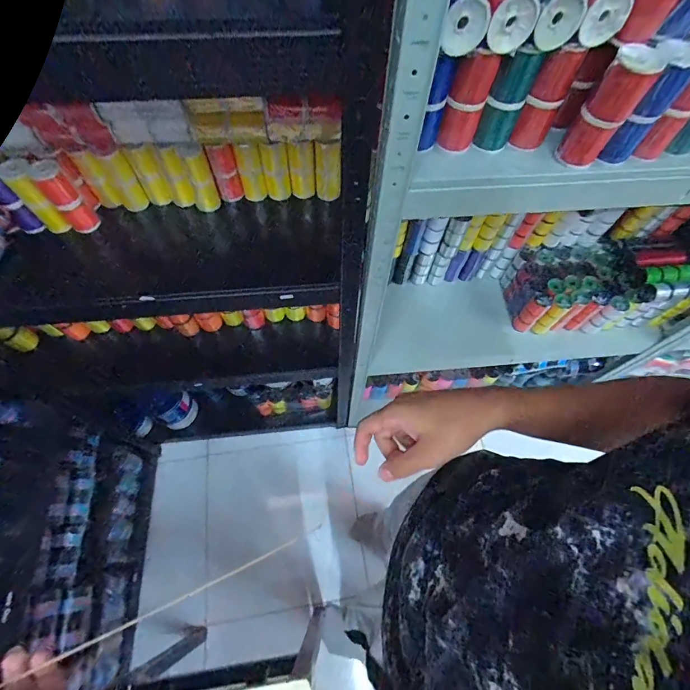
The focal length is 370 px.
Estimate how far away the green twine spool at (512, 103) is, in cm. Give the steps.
Opposite edges: (531, 43), (484, 150)
Actual size ~ 12.7 cm
Size in the image = sqrt((531 - 484)**2 + (150 - 43)**2) = 117 px
Depth = focal length * actual size / size in the image = 370 * 12.7 / 117 = 40.2 cm
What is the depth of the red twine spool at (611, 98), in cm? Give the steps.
Opposite edges: (649, 45), (571, 166)
Actual size ~ 15.1 cm
Size in the image = sqrt((649 - 571)**2 + (166 - 45)**2) = 144 px
Depth = focal length * actual size / size in the image = 370 * 15.1 / 144 = 38.8 cm
